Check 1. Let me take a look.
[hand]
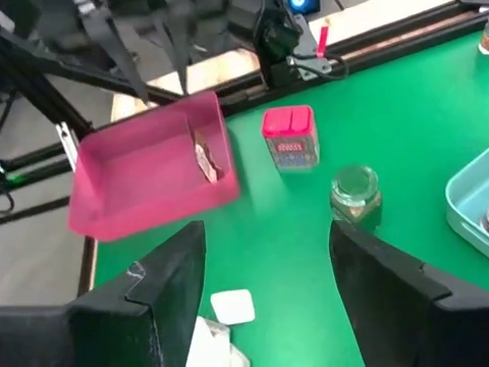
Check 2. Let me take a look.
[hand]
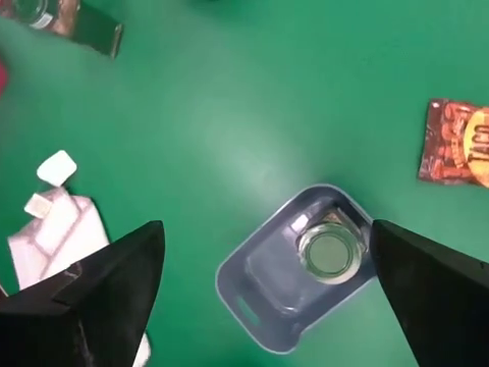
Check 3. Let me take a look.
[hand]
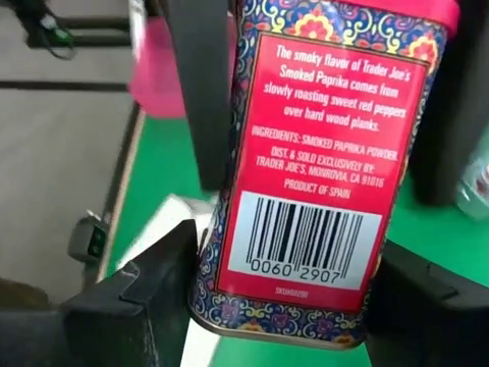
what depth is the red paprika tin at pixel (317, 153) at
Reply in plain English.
In this image, the depth of the red paprika tin at pixel (317, 153) is roughly 6.9 cm.
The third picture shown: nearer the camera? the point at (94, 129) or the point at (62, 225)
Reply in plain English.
Of the point at (94, 129) and the point at (62, 225), the camera is closer to the point at (62, 225).
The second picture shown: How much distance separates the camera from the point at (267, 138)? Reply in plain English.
The point at (267, 138) appears at a camera distance of 35.7 cm.
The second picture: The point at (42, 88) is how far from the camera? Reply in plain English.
The point at (42, 88) sits 44.4 cm from the camera.
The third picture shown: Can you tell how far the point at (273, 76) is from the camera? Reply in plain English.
The point at (273, 76) appears at a camera distance of 6.5 cm.
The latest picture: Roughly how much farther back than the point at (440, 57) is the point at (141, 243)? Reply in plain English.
Along the optical axis, the point at (141, 243) is offset behind the point at (440, 57) by 38.9 cm.
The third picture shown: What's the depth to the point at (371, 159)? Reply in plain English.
From where the picture was taken, the point at (371, 159) is about 6.9 cm away.
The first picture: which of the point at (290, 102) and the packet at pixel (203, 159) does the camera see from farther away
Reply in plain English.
Of the point at (290, 102) and the packet at pixel (203, 159), the more distant from the viewpoint is the point at (290, 102).
